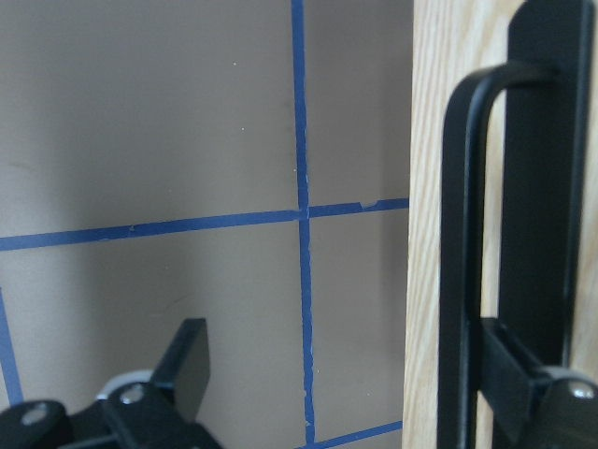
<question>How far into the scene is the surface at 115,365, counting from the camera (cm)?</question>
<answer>36cm.</answer>
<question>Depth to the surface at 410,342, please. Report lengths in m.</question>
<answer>0.25m.</answer>
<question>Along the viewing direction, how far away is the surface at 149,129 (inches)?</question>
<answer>13in.</answer>
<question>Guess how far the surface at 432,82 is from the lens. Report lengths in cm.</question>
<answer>21cm.</answer>
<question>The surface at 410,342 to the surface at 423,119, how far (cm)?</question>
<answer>13cm.</answer>
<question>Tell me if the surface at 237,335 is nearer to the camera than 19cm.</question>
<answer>No.</answer>
